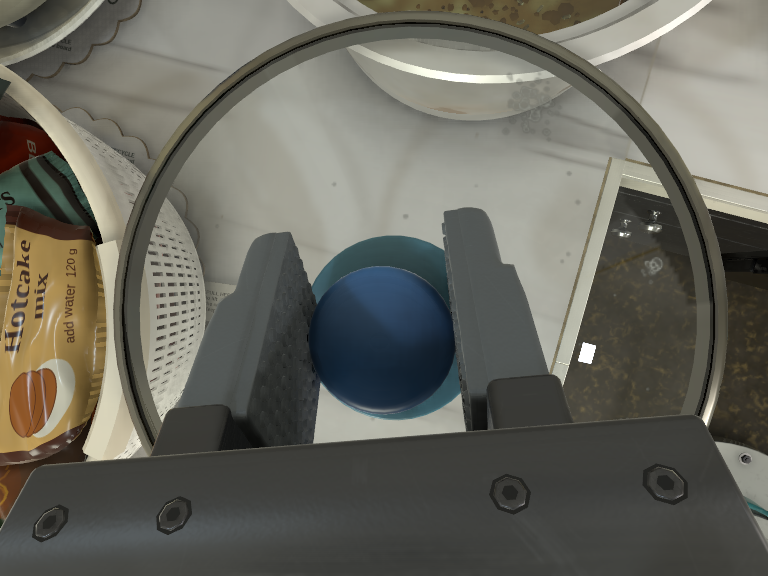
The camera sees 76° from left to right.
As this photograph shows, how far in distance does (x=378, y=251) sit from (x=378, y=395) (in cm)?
4.8

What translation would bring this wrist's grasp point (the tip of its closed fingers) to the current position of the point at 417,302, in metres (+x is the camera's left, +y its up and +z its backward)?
(-0.010, -0.006, 0.014)

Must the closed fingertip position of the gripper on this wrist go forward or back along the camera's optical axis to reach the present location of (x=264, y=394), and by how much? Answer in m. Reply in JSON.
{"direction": "back", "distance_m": 0.041}

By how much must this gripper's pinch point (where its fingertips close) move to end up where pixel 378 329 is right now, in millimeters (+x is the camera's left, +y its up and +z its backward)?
(0, -13, 13)

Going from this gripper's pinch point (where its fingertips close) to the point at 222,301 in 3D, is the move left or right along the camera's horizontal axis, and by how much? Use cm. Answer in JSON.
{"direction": "left", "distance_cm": 3.3}

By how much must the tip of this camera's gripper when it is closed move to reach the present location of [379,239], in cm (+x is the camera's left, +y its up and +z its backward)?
(0.0, 1.2, -1.8)

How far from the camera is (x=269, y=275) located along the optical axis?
10.9 centimetres

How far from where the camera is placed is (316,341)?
0.121 metres

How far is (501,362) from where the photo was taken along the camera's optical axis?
0.081m

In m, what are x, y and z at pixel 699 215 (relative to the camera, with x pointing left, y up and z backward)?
(-0.100, 0.023, -0.156)

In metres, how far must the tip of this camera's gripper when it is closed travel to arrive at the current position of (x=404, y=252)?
0.020

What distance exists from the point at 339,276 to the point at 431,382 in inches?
1.93

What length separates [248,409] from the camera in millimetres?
84

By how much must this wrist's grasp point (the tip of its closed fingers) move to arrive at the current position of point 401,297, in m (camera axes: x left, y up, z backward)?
(-0.006, -0.005, 0.013)

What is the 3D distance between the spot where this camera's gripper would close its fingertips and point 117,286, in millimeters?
108

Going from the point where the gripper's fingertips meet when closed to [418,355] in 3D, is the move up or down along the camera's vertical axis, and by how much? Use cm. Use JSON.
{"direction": "down", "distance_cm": 1.9}

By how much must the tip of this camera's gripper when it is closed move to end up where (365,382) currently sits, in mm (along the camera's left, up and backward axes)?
(3, -26, 12)

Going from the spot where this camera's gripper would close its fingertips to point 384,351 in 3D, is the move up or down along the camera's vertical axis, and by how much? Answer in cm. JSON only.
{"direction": "down", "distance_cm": 1.8}

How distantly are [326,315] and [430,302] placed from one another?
0.084ft

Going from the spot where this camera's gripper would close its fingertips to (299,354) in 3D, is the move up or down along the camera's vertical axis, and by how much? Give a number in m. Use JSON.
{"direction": "down", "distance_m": 0.019}
